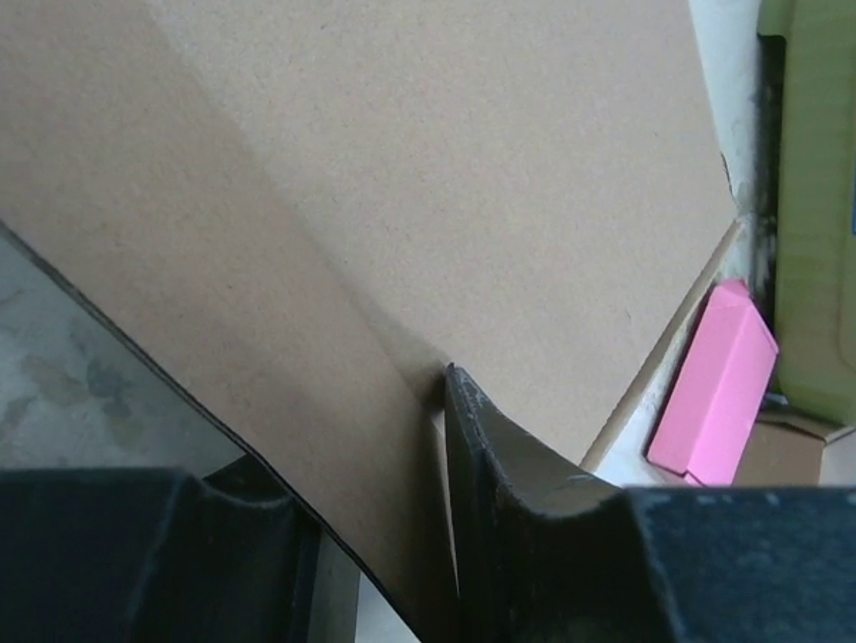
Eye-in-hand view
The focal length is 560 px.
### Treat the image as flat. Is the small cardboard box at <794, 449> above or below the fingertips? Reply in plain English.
The small cardboard box at <794, 449> appears below the fingertips in the image.

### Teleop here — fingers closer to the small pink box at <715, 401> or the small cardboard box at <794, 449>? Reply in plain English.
Nearer: the small pink box

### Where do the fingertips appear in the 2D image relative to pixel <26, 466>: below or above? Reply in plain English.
In the 2D image, the fingertips are above pixel <26, 466>.

